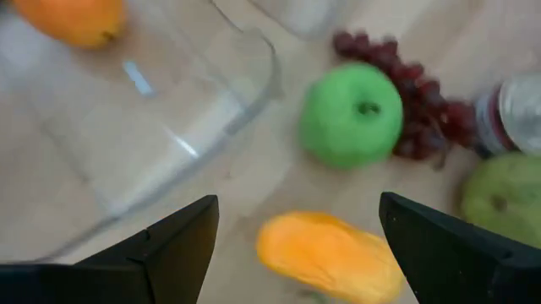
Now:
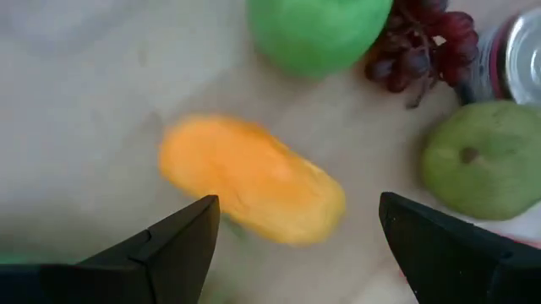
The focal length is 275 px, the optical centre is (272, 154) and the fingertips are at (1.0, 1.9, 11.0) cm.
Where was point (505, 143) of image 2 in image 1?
[525, 190]
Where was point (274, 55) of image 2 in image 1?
[323, 160]
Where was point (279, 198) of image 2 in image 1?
[354, 267]
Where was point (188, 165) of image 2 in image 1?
[279, 253]
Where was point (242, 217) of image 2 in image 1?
[332, 288]
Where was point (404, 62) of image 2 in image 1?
[422, 140]
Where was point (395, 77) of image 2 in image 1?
[417, 150]
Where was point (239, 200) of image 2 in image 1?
[325, 274]
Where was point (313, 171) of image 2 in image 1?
[374, 242]
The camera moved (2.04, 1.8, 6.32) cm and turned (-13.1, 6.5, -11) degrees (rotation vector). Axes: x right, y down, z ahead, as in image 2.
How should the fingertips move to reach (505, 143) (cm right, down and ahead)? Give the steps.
Same point in image 1: (525, 190)
Lens distortion: small
Without the rotation = (525, 190) rotated by (13.1, -6.5, 11) degrees = (464, 167)
Parallax in x = 464 - 505 = -41 px
Pixels from centre = 464 - 272 = 192 px
Depth = (focal length * move right - pixels from centre * move ahead) / parallax = (275 * 2.04 - 192 * 6.32) / (-41) = (561 - 1213.44) / (-41) = -652.44 / (-41) = 15.9 cm
Right of the camera ≈ 13.7 cm
Down from the camera ≈ -0.6 cm
From the fingertips = (right, down, depth) - fingertips = (13.7, -0.6, 15.9) - (1.0, 1.9, 11.0) = (12.7, -2.5, 4.9) cm
Would the fingertips close on that exact spot? no
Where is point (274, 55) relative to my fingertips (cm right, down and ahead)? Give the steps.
Same point in image 1: (323, 160)
Lens distortion: small
Without the rotation = (323, 160) rotated by (13.1, -6.5, 11) degrees = (296, 104)
Parallax in y = 104 - 55 = 49 px
Pixels from centre = 104 - 154 = -50 px
Depth = (focal length * move down - pixels from centre * move ahead) / parallax = (275 * 1.8 - (-50) * 6.32) / 49 = (495 - (-316)) / 49 = 811 / 49 = 16.6 cm
Right of the camera = (x - centre x) * depth / focal length = (274 - 272) * 16.6 / 275 = 0.1 cm
Down from the camera = (y - centre y) * depth / focal length = (55 - 154) * 16.6 / 275 = -6.0 cm
From the fingertips = (right, down, depth) - fingertips = (0.1, -6.0, 16.6) - (1.0, 1.9, 11.0) = (-0.9, -7.9, 5.6) cm
Would the fingertips close on that exact spot? no
